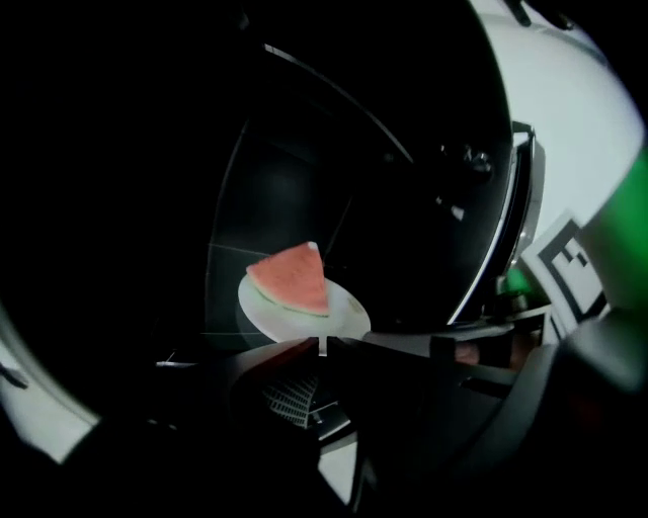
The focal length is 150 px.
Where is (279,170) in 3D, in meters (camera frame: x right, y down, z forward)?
(-0.092, -0.188, 0.285)

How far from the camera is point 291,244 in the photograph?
360 mm

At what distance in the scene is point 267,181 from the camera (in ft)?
0.93

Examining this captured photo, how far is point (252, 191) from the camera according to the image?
0.908 ft

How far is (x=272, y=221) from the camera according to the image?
1.050 feet

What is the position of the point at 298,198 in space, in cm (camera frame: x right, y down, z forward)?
(-5.8, -13.9, 32.9)

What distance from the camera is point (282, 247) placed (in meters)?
0.35

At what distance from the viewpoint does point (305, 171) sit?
31.0 cm

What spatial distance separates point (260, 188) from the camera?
0.925 feet

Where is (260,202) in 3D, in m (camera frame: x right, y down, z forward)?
(-0.131, -0.120, 0.293)

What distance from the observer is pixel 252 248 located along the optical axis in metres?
0.32

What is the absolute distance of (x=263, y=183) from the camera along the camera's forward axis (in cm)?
28.1
